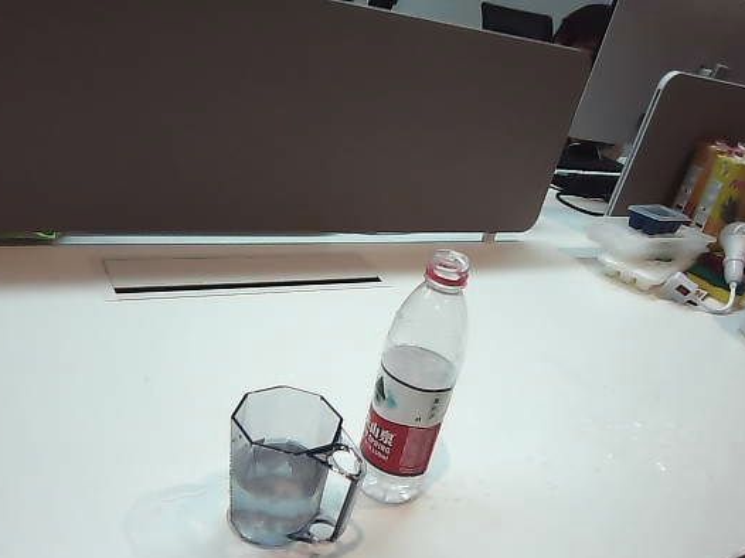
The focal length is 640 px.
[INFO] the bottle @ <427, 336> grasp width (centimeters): 6
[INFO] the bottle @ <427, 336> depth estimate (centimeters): 49
